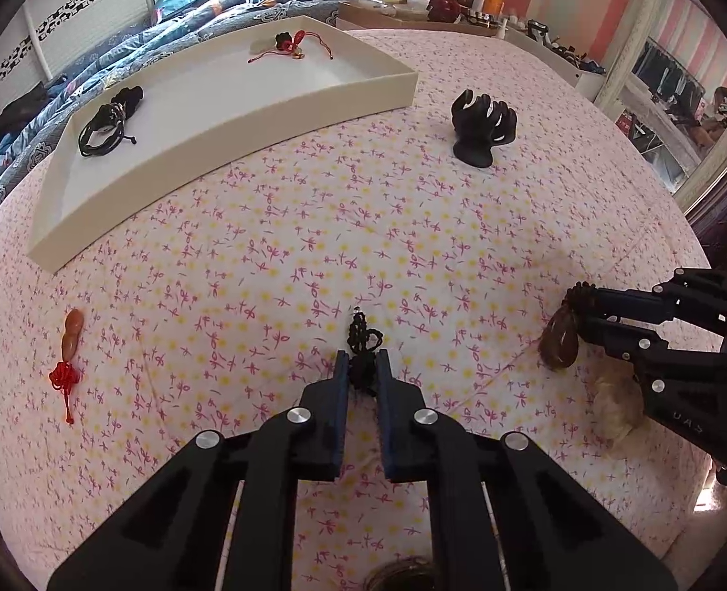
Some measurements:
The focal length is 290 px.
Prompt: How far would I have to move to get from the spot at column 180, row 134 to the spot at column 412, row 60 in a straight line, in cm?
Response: Roughly 25.8 cm in a straight line.

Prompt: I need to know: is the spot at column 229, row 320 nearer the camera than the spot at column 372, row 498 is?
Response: no

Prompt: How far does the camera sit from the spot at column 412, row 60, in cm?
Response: The spot at column 412, row 60 sits about 25.4 cm away.

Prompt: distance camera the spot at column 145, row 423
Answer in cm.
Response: The depth is 10.8 cm.

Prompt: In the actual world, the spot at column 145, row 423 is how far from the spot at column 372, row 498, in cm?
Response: Close to 11.5 cm.

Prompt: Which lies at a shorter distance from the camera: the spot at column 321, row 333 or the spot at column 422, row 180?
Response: Looks like the spot at column 321, row 333.

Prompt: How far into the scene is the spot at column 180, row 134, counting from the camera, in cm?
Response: I'd estimate 18.4 cm.

